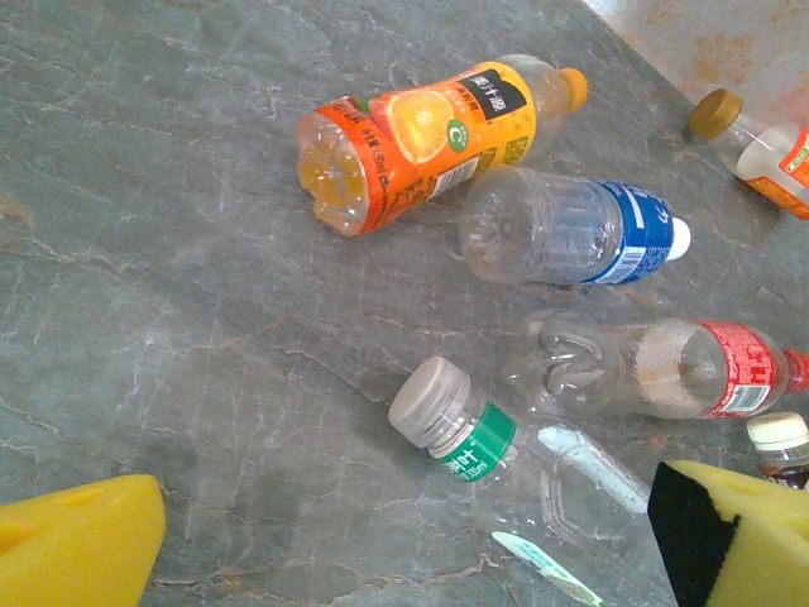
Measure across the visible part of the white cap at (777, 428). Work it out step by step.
Physical span ≈ 2.4 cm
Endpoints: (776, 414), (780, 449)
Apparent span = √((780 - 776)² + (449 - 414)²) = 35 px
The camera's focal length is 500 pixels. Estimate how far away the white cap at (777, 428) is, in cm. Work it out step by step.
Depth = focal length · physical span / apparent span = 500 · 2.4 / 35 = 34.3 cm
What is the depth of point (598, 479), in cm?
22.5
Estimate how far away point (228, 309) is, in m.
0.23
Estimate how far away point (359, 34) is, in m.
0.32
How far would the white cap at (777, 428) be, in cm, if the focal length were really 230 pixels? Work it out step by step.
Depth = focal length · physical span / apparent span = 230 · 2.4 / 35 = 15.8 cm
